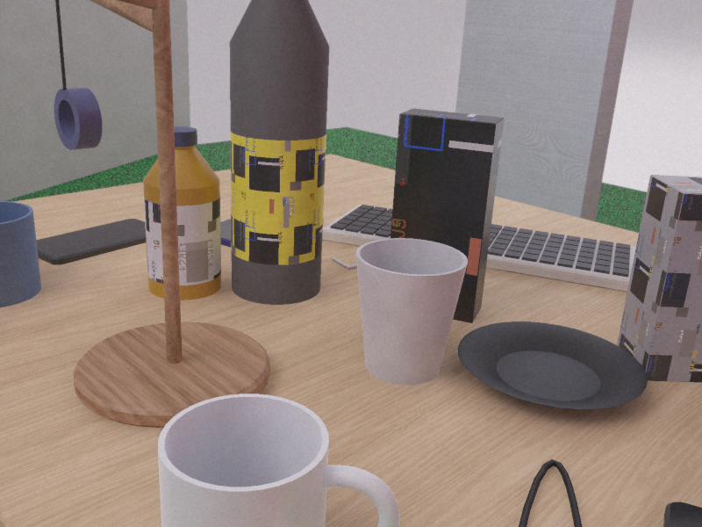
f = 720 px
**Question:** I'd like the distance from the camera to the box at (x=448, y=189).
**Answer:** Around 62.6 centimetres

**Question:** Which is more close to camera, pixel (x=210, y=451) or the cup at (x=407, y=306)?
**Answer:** Pixel (x=210, y=451)

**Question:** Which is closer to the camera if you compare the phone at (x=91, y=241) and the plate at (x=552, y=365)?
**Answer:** The plate

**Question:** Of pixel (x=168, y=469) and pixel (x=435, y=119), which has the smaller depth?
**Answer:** Pixel (x=168, y=469)

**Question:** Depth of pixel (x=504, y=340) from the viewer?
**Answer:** Around 60.3 centimetres

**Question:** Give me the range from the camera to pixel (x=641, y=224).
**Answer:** Around 58.3 centimetres

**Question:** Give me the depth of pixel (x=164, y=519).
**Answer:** Around 33.1 centimetres

